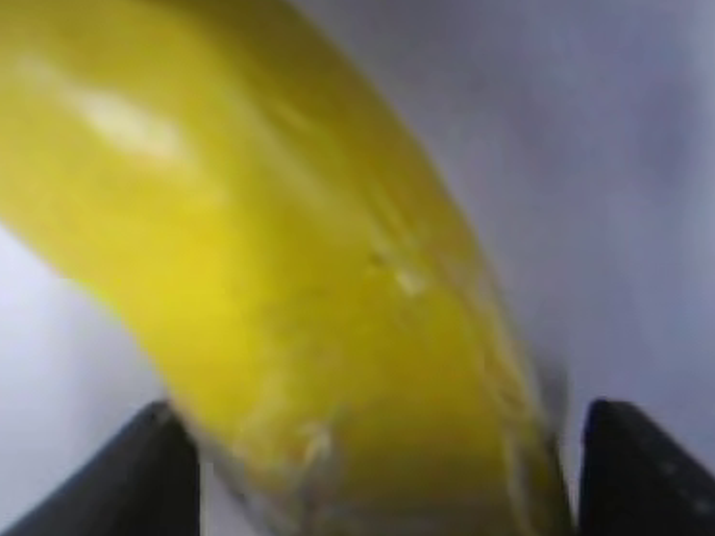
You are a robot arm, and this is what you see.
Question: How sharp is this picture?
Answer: Quite blurry and out of focus.

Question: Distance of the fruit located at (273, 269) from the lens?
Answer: 8.5 centimeters

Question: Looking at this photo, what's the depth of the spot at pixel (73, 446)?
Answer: 12.3 centimeters

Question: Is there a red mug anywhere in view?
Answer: No, there is no red mug in view.

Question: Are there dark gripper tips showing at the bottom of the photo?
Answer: Yes, two dark tips show along the bottom edge.

